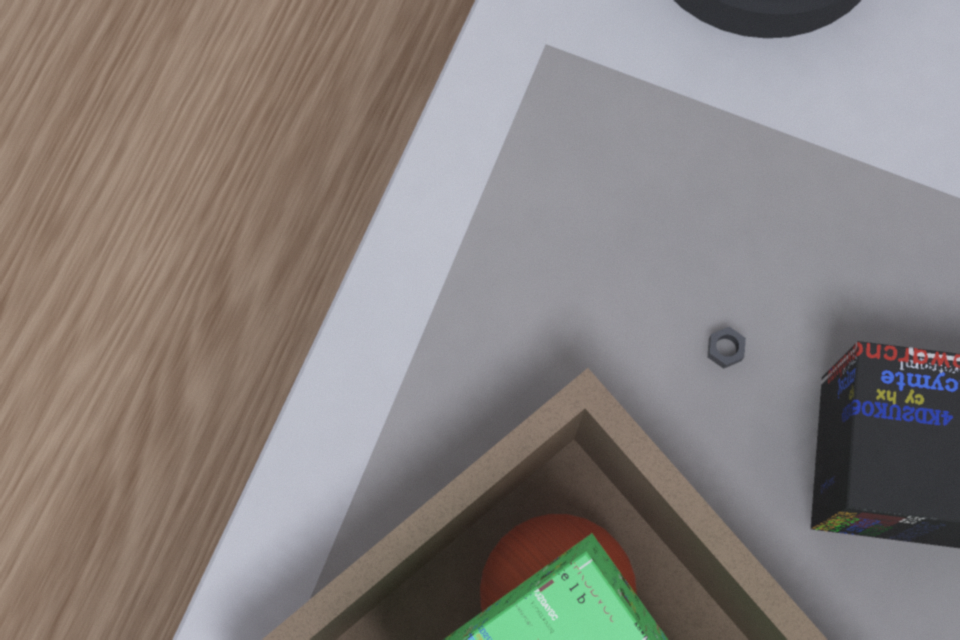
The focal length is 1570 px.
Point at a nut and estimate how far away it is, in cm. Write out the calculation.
Pixel: (732, 337)
Endpoints: (710, 336), (742, 359)
Size in the image = √((742 - 710)² + (359 - 336)²) = 39 px
Real size ≈ 1.8 cm
Depth = focal length × real size / size in the image = 1570 × 1.8 / 39 = 72.5 cm
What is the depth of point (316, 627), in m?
0.63
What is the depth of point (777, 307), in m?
0.74
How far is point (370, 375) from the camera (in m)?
0.73
